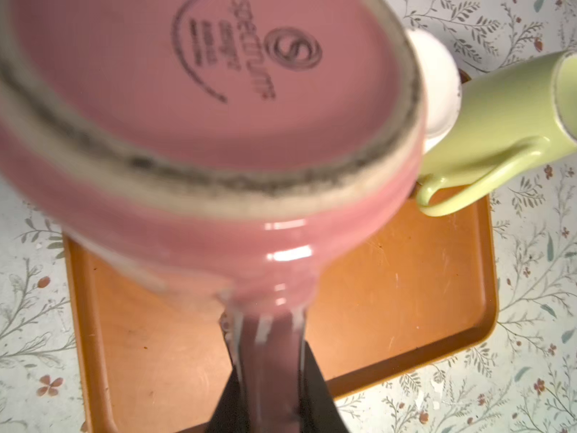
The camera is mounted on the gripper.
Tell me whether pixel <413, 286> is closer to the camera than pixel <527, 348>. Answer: yes
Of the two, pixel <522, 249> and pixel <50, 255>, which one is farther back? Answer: For pixel <522, 249> versus pixel <50, 255>, the deeper object is pixel <522, 249>.
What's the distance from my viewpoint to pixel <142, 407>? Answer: The depth at pixel <142, 407> is 167 mm.
